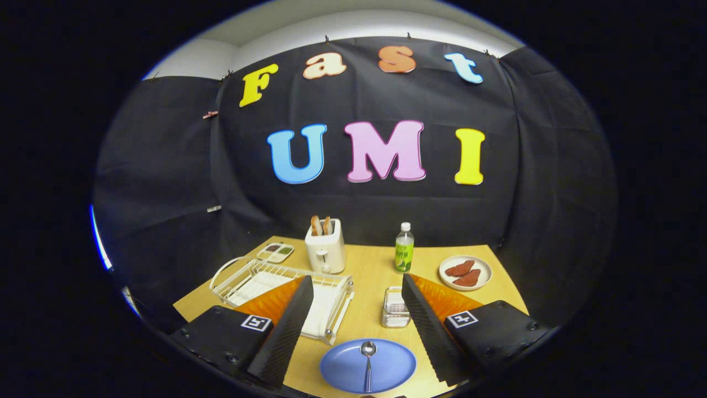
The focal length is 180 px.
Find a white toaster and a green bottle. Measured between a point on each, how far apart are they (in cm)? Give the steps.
White toaster: pixel (325, 246), depth: about 55.6 cm
Green bottle: pixel (404, 241), depth: about 54.5 cm
Gap across the image: about 25.0 cm
Depth gap = 55.6 - 54.5 = 1.1 cm
Total distance = sqrt(gap across the image^2 + depth gap^2) = sqrt(25.0^2 + 1.1^2) = 25.0 cm
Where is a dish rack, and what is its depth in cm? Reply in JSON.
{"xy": [261, 275], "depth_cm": 53.5}
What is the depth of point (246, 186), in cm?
87.9
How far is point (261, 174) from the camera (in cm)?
84.3
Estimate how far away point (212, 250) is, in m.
0.78
